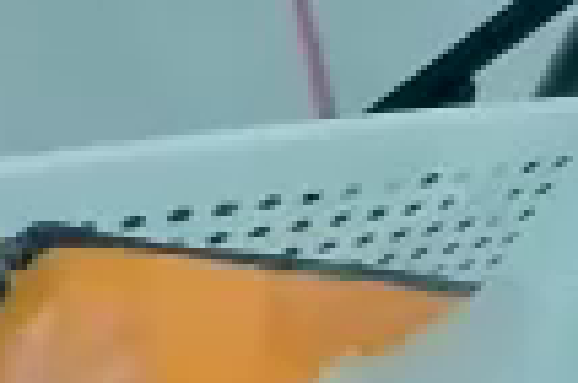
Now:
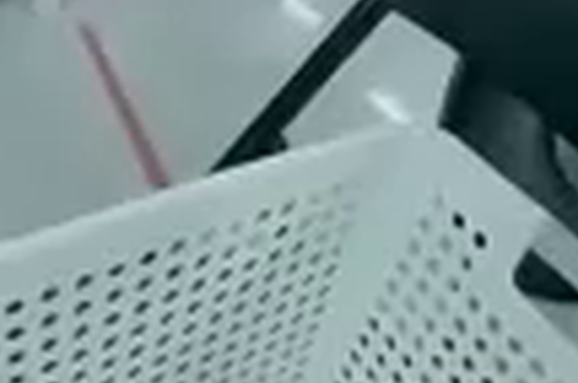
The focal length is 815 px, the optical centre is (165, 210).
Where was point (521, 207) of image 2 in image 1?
out of view
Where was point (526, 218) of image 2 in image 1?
out of view
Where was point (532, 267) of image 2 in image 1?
out of view
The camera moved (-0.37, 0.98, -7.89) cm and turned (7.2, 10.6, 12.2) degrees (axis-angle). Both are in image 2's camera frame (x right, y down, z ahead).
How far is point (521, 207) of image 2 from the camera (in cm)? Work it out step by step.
Match in image 1: out of view, so can't triangulate
Estimated depth ≈ 36.6 cm
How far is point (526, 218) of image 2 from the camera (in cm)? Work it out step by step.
Match in image 1: out of view, so can't triangulate
Estimated depth ≈ 36.5 cm
